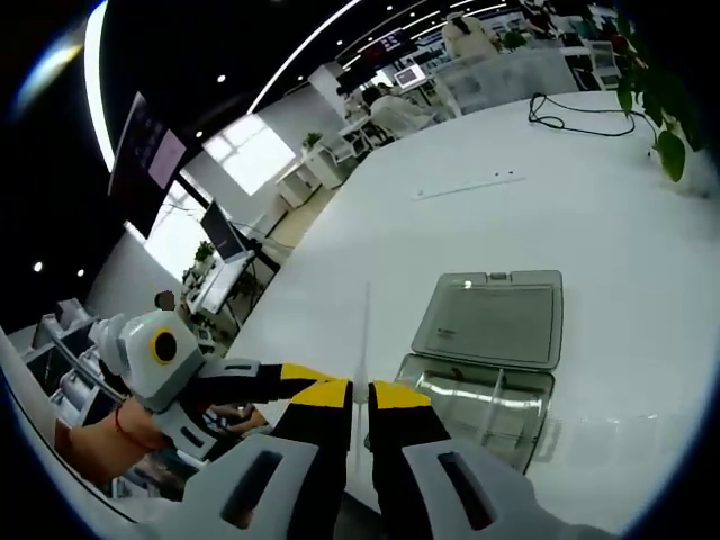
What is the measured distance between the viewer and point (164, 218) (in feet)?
10.906

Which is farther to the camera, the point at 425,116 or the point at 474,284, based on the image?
the point at 425,116

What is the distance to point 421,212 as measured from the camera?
488 mm

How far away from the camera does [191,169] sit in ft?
11.836

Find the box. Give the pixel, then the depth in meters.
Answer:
(477,412), 0.191 meters

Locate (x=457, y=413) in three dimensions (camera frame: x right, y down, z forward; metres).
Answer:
(0.100, 0.144, 0.204)

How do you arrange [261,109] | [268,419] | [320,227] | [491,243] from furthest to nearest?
[261,109], [320,227], [268,419], [491,243]

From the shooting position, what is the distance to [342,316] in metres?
0.425

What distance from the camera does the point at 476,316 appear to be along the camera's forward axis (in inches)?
9.50

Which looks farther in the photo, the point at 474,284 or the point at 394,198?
the point at 394,198

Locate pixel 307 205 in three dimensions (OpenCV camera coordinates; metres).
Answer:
(-1.026, -1.341, 4.359)

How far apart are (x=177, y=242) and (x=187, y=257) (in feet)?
1.198

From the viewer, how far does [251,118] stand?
166.87 inches

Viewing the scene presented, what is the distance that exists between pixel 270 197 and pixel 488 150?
498.0cm

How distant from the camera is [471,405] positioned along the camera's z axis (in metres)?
0.200

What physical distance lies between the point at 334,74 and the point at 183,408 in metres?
5.980

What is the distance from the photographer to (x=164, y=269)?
337.6cm

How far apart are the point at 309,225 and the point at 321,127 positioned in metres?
3.637
